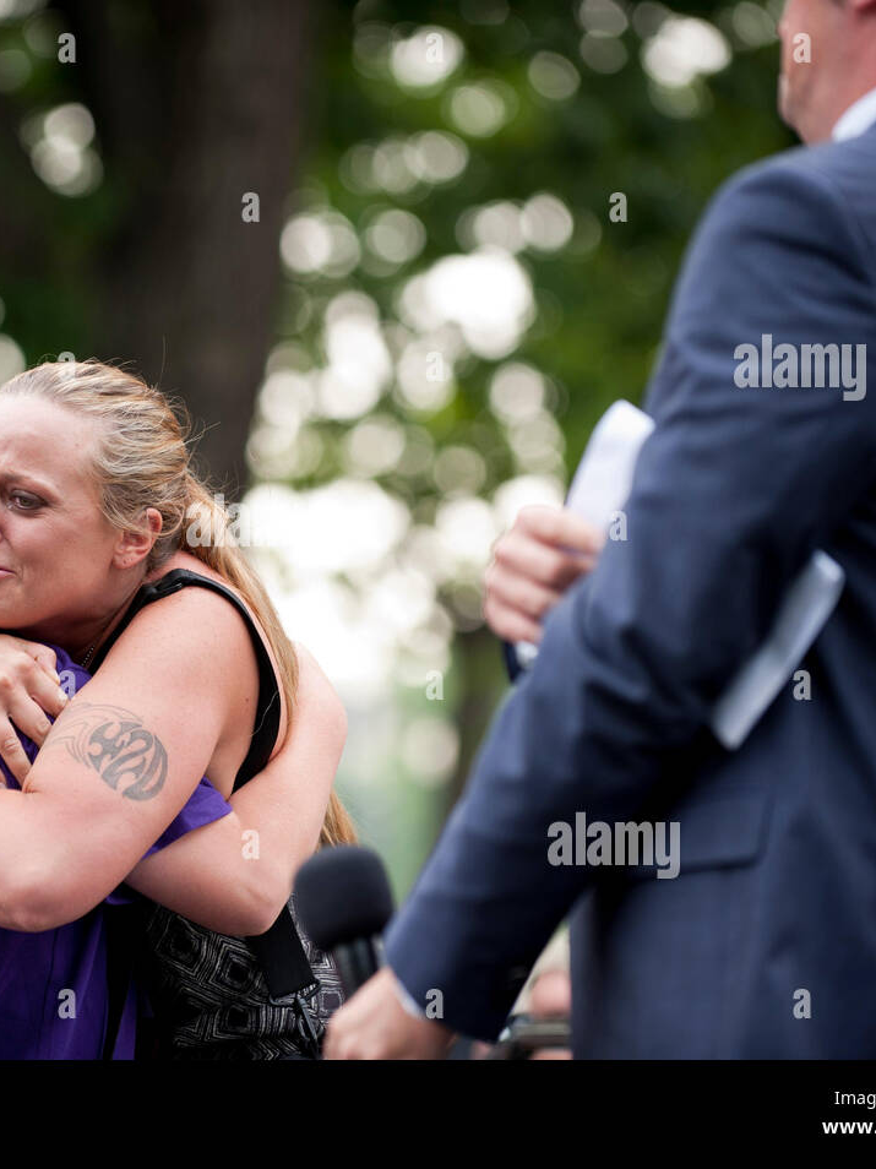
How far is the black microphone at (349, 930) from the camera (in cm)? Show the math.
Edges: (346, 845), (346, 998)
Actual size across the line of sight: about 18.2 cm
Apparent size = 998 - 845 = 153 px
Focal length: about 1670 px
Distance from the camera = focal length * actual size / apparent size = 1670 * 18.2 / 153 = 198.7 cm
